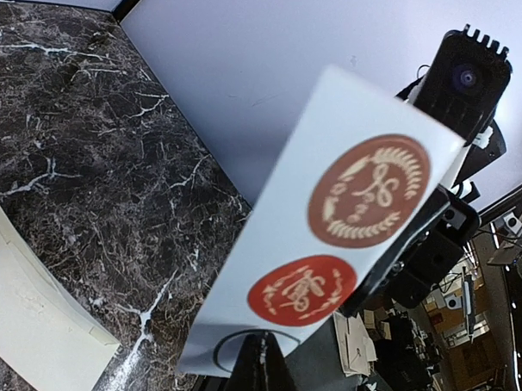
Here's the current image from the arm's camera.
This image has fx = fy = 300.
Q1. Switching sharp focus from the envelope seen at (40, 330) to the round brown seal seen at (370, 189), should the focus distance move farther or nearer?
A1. nearer

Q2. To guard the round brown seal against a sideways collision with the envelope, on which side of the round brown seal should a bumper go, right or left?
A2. left

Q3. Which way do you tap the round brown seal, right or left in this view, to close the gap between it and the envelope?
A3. left

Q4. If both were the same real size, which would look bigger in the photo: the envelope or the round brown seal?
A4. the round brown seal

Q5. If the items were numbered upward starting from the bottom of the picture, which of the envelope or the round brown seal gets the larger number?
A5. the round brown seal

